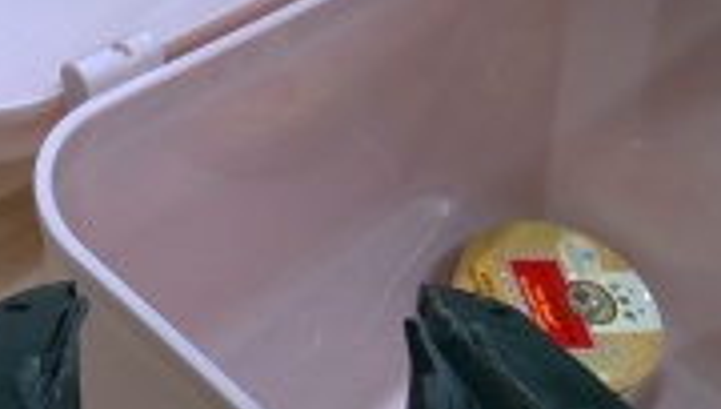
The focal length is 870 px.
farther item, the spot at column 698, row 306 vs the spot at column 346, row 110 = spot at column 698, row 306
the spot at column 10, row 218 range from camera (cm) = 29.0
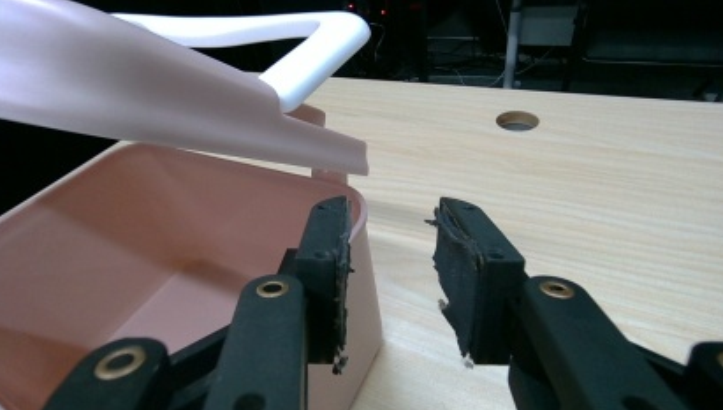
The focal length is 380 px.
farther item, the box wall at column 361, row 222 vs the spot at column 382, row 300 = spot at column 382, row 300
the spot at column 489, row 90 range from camera (cm) = 53.7
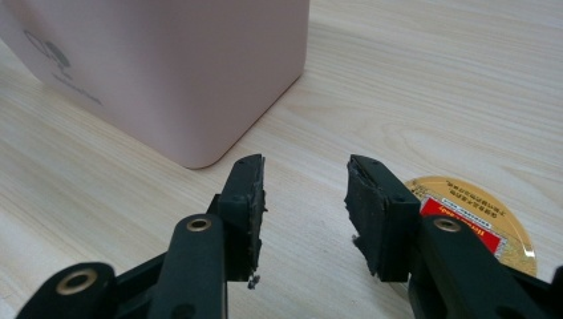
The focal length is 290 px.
farther item, the spot at column 282, row 56 vs the small round tin at column 481, row 215 = spot at column 282, row 56
the spot at column 140, row 104 range from camera (cm) = 15.7
